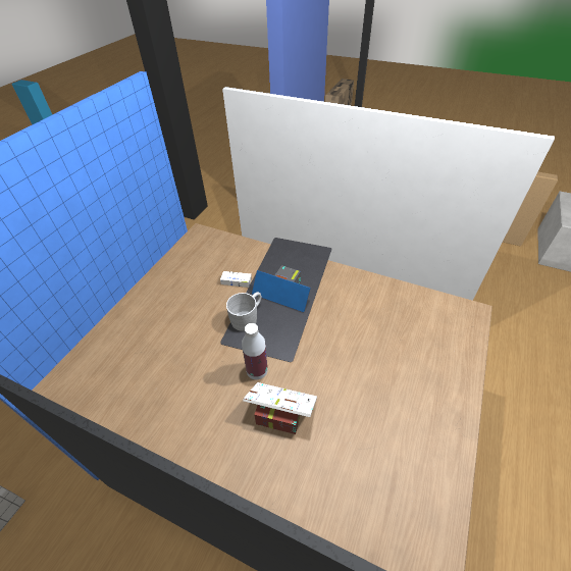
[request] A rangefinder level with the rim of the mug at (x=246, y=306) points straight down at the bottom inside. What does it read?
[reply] ~7 cm
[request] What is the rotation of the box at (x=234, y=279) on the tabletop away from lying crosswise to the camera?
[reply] ~9°
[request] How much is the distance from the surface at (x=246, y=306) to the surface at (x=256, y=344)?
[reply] ~25 cm
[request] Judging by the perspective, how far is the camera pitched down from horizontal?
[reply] ~46°
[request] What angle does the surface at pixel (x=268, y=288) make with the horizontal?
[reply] ~55°
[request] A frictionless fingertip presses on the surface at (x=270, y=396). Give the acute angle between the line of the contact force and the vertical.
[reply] ~42°
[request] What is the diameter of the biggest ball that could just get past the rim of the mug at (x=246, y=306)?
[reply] ~8 cm
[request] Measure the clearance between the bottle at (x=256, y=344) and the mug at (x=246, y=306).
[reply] ~10 cm
